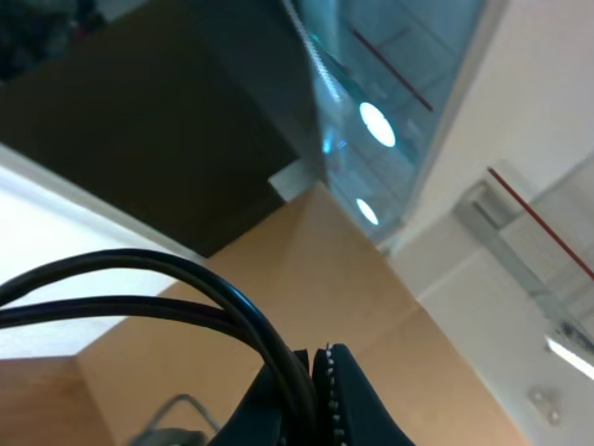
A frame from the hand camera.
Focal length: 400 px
The camera sees point (x=9, y=203) at a depth of 20.3 inches.
Point (x=380, y=333) appears at a camera distance of 37.8 inches.
From the camera's viewpoint, the farther of point (x=288, y=43) and point (x=562, y=231) is point (x=562, y=231).
Of point (x=592, y=337) and point (x=50, y=96), the camera is farther from point (x=592, y=337).
Point (x=583, y=245) is at a depth of 127.3 inches.
